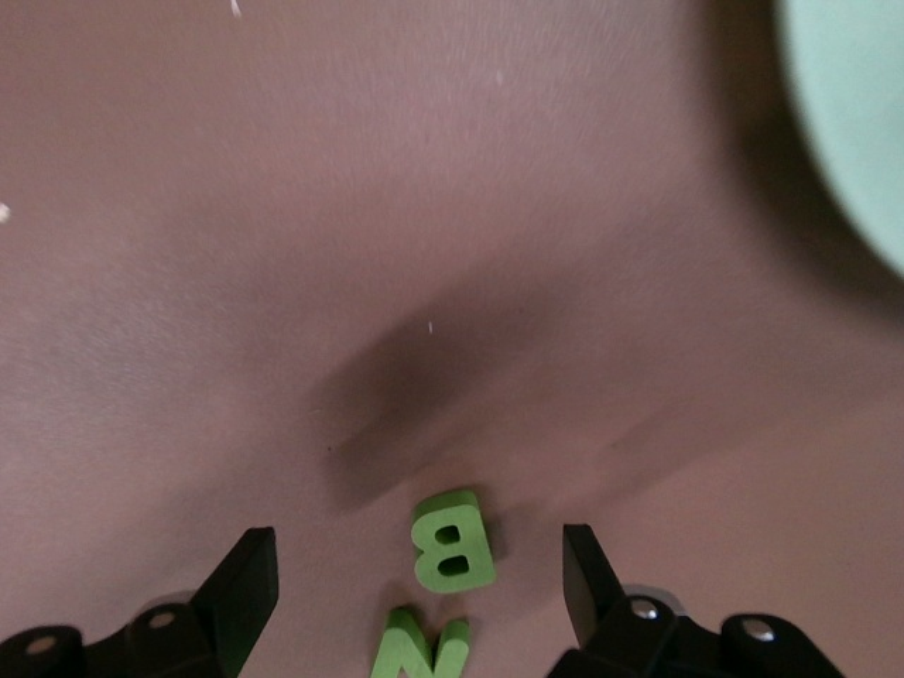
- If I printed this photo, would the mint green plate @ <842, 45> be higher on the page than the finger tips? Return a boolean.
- True
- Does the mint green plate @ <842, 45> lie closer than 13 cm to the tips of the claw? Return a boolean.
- False
